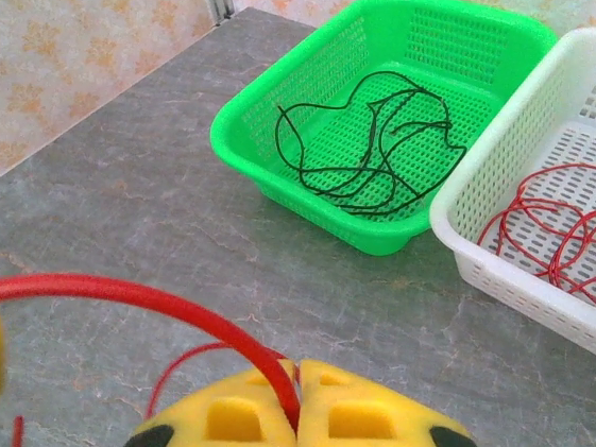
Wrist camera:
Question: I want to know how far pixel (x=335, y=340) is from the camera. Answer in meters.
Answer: Pixel (x=335, y=340) sits about 0.391 m away.

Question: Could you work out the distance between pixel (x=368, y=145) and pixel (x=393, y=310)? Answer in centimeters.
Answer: 20.4 cm or so.

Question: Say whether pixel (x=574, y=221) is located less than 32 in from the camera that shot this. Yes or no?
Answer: yes

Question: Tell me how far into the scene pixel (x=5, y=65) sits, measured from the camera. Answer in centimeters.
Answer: Close to 60.1 cm.

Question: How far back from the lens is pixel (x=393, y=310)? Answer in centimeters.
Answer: Roughly 40.1 cm from the viewpoint.

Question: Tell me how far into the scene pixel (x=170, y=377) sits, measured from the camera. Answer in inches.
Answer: Pixel (x=170, y=377) sits about 15.4 in away.

